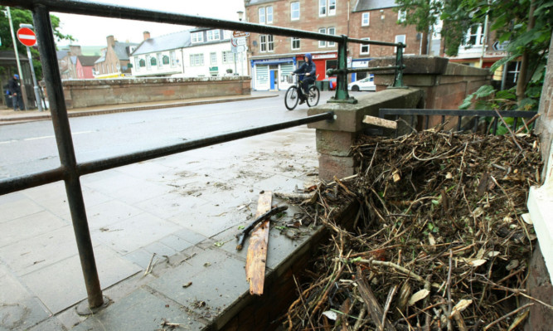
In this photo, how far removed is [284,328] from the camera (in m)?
2.05

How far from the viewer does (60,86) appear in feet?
4.44

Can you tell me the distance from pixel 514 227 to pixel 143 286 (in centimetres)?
198

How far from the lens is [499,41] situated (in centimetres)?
408

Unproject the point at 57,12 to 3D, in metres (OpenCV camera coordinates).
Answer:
(-0.86, -0.60, 1.33)

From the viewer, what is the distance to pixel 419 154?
272 cm

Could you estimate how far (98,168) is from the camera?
4.83 ft

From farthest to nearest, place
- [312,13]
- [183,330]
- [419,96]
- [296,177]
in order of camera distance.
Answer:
[312,13], [419,96], [296,177], [183,330]

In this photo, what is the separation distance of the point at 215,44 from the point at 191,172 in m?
46.6

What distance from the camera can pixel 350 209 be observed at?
9.30ft

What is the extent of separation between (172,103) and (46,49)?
14865 mm

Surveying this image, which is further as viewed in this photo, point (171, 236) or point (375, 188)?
point (375, 188)

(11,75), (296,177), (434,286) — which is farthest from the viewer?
(11,75)

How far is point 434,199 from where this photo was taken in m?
2.41

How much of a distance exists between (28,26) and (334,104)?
1370 cm

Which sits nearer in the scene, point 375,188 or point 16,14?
point 375,188

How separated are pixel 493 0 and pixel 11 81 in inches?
727

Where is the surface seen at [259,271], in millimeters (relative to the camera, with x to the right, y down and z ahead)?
(-92, 588, 1881)

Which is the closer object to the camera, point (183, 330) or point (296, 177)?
point (183, 330)

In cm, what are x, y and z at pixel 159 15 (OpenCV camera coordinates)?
(-55, -71, 160)

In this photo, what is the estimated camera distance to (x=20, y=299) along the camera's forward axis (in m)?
1.73

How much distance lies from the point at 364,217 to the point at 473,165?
0.97 meters

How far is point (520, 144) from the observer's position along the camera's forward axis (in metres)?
2.24
